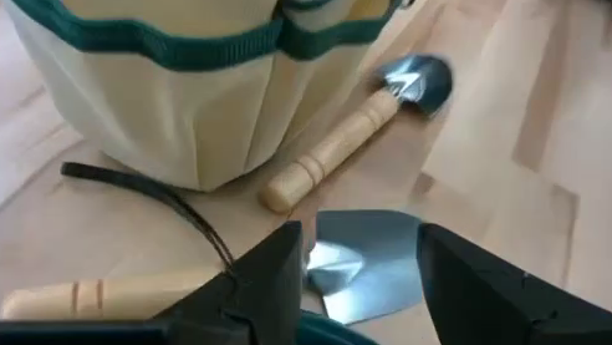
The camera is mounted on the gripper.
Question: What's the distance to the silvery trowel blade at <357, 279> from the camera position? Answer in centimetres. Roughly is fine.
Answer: About 18 centimetres from the camera.

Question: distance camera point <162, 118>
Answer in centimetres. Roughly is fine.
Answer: Roughly 14 centimetres.

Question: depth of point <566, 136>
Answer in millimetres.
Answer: Maybe 259 millimetres.

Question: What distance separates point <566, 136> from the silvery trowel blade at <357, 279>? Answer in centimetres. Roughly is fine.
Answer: Around 19 centimetres.

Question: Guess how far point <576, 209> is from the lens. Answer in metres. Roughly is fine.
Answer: Its depth is about 0.23 metres.

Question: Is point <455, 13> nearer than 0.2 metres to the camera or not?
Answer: No

